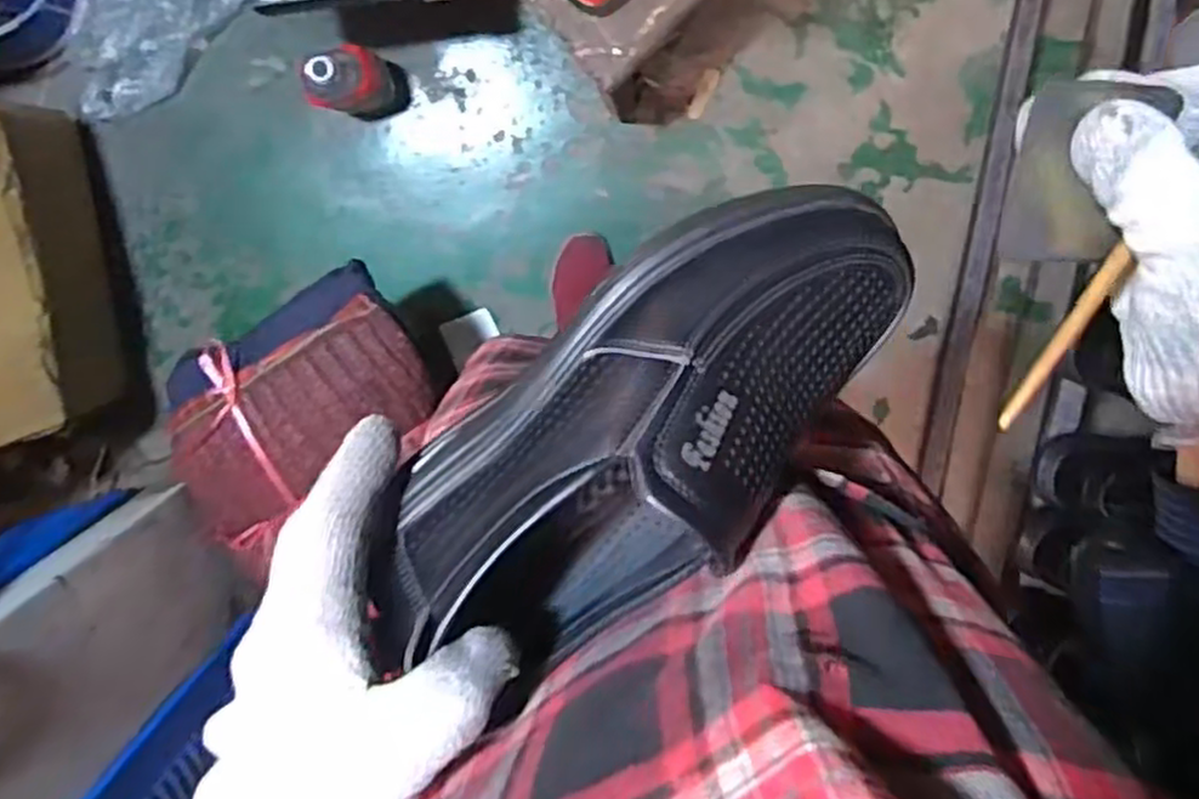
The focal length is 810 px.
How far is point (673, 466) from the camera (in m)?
0.283
